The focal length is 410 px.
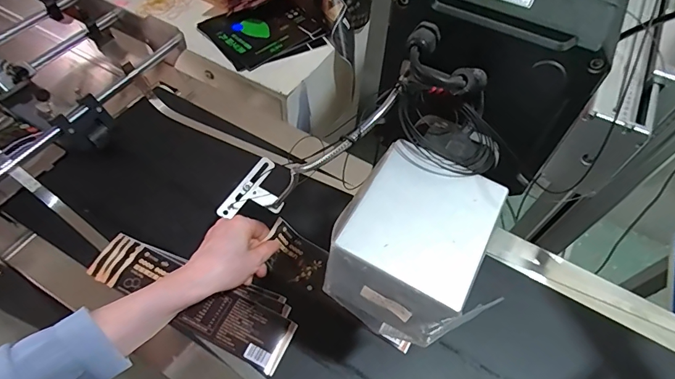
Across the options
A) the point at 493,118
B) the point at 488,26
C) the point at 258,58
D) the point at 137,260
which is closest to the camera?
the point at 488,26

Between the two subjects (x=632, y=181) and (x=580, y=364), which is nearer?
(x=580, y=364)

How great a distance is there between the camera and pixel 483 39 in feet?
1.061

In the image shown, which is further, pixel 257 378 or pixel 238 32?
pixel 238 32

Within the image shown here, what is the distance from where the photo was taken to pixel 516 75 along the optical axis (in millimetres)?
332

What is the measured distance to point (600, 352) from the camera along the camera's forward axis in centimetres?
50.0

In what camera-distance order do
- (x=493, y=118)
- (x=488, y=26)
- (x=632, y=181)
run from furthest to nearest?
(x=632, y=181) → (x=493, y=118) → (x=488, y=26)

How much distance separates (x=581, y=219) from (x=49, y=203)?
83.0cm

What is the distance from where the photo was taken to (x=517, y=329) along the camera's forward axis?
51.1cm

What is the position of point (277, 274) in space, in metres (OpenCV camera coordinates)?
(-0.078, 0.111, 0.537)

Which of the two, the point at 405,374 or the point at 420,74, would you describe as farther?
the point at 405,374

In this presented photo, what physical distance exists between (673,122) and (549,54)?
0.359 meters

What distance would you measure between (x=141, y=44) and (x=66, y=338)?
58.0cm

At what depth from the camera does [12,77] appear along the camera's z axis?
0.590 metres

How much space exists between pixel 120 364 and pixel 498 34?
1.527 feet

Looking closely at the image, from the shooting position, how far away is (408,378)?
48.4 cm

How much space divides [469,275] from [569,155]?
1.110 ft

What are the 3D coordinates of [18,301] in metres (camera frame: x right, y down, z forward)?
(-0.418, 0.147, 0.543)

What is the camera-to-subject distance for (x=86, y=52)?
2.387 ft

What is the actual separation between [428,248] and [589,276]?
0.389 metres

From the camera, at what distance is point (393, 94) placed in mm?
355

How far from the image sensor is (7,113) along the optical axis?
0.652 m

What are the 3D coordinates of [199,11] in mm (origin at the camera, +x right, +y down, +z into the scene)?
(-337, -437, 1021)
